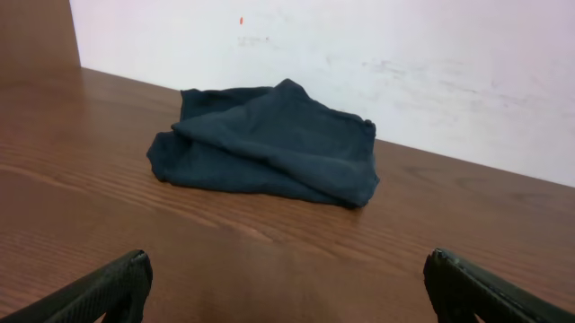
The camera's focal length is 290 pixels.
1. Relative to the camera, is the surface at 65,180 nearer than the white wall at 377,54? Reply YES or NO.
YES
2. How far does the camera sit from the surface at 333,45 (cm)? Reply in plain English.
The z-distance from the camera to the surface at 333,45 is 53.1 centimeters.
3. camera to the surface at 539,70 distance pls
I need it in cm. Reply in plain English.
The camera sees the surface at 539,70 at a depth of 49.8 centimeters.
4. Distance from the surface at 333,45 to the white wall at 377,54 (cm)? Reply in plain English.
The white wall at 377,54 and the surface at 333,45 are 8.1 centimeters apart.
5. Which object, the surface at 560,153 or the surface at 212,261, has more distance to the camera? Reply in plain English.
For the surface at 560,153 versus the surface at 212,261, the deeper object is the surface at 560,153.
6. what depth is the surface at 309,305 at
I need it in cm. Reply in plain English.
The camera is separated from the surface at 309,305 by 26.7 centimeters.
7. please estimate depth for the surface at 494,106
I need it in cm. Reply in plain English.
Relative to the camera, the surface at 494,106 sits at a depth of 53.8 centimeters.
